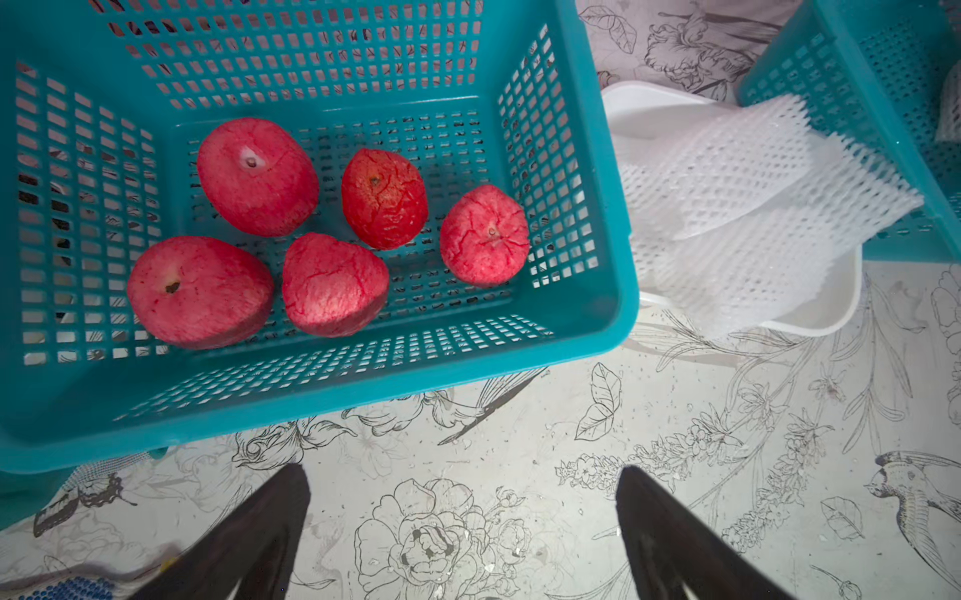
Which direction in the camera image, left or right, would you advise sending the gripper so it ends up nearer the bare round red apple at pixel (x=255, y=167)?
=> left
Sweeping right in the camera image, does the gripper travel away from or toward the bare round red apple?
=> away from
